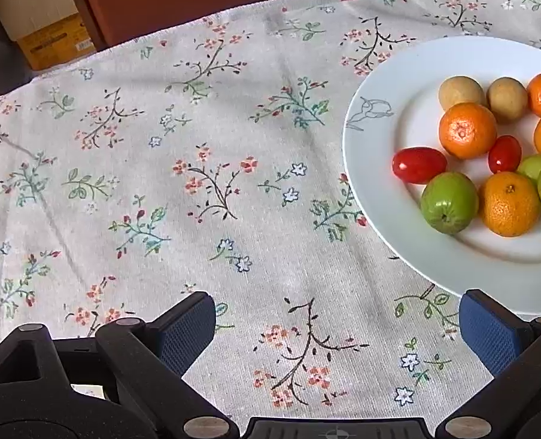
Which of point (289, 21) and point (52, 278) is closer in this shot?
point (52, 278)

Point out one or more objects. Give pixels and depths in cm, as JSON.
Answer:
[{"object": "floral tablecloth", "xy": [146, 184], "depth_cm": 27.5}]

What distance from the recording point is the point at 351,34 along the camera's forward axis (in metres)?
0.303

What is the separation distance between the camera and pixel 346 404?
19.1cm

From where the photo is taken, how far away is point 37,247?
0.263m

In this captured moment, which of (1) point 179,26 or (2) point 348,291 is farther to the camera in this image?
(1) point 179,26

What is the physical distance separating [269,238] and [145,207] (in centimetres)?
8.2

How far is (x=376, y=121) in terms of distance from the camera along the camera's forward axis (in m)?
0.254

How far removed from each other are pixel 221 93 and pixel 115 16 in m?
0.122

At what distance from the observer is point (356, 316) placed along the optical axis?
21.2cm

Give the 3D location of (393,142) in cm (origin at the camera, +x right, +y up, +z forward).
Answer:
(7.1, 4.4, 24.9)

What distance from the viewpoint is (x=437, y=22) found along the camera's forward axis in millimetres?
311

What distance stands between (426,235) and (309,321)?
0.072 m

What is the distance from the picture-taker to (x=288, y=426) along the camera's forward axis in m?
0.062

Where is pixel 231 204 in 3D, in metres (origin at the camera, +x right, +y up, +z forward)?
(-0.022, 0.008, 0.256)

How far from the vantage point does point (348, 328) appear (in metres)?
0.210

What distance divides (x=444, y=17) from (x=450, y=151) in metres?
0.156

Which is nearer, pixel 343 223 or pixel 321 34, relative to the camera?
pixel 343 223
